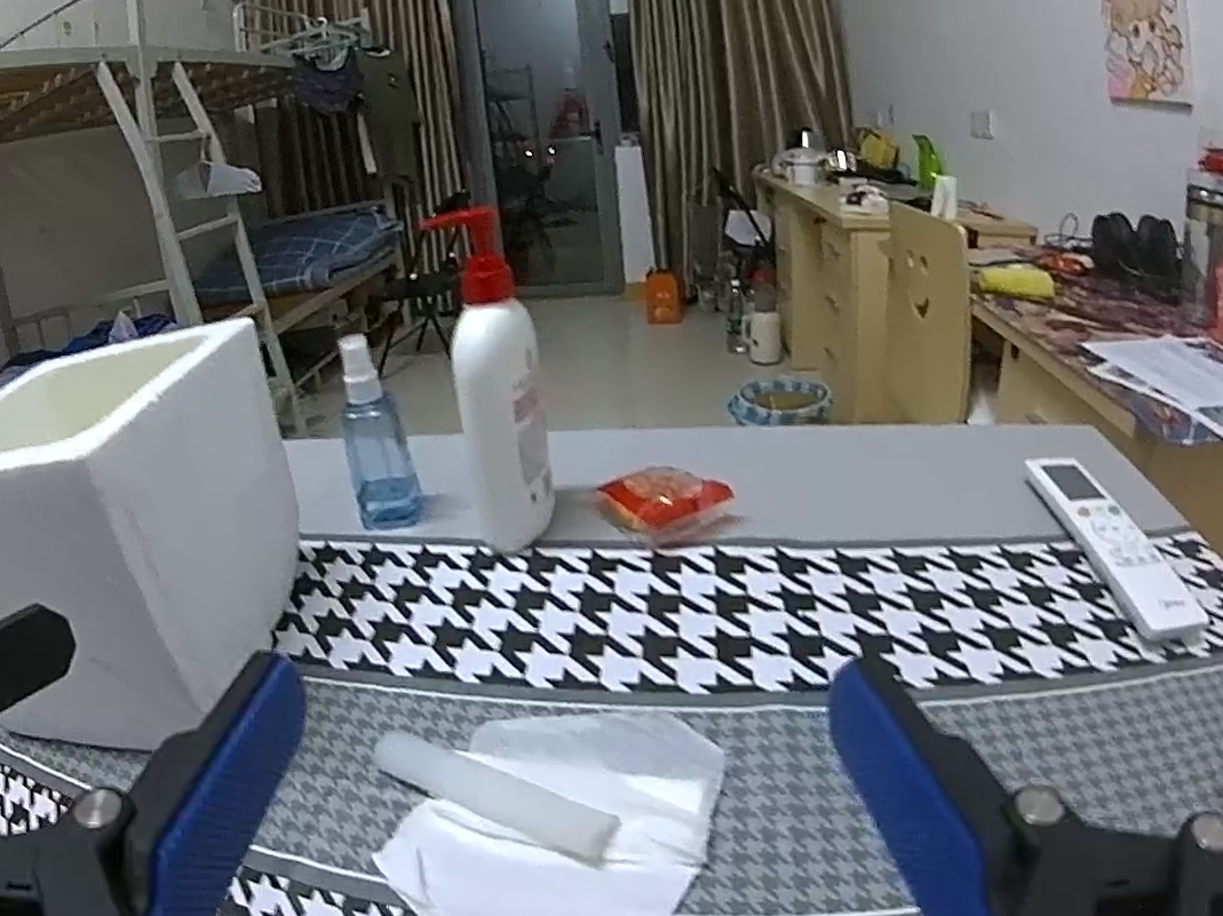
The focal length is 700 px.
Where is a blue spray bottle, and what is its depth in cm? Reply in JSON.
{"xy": [376, 438], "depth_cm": 43.6}
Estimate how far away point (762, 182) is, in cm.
300.2
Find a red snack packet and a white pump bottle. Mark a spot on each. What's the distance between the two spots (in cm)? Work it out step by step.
Red snack packet: pixel (662, 501), depth ≈ 41.1 cm
White pump bottle: pixel (502, 421), depth ≈ 38.2 cm
Offset across the image ≈ 10.2 cm
Depth offset = 41.1 − 38.2 = 2.9 cm
Straight-line distance = √(offset across the image² + depth offset²) = √(10.2² + 2.9²) = 10.6 cm
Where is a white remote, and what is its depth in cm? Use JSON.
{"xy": [1114, 547], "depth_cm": 31.2}
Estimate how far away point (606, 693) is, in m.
0.309
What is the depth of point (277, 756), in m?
0.096
